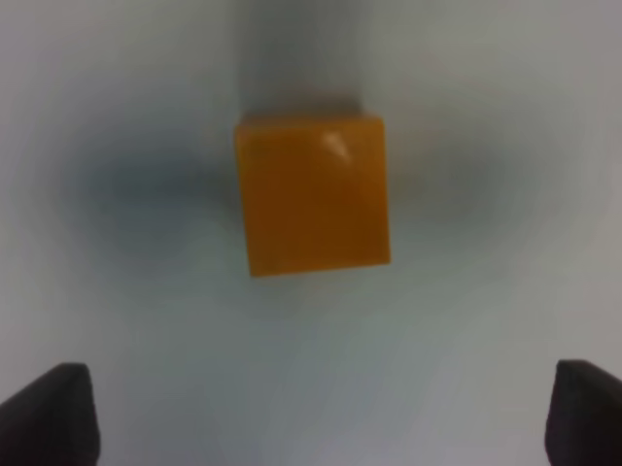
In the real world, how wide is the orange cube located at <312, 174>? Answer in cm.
About 4.2cm
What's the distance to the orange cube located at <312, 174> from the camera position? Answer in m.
About 0.172m
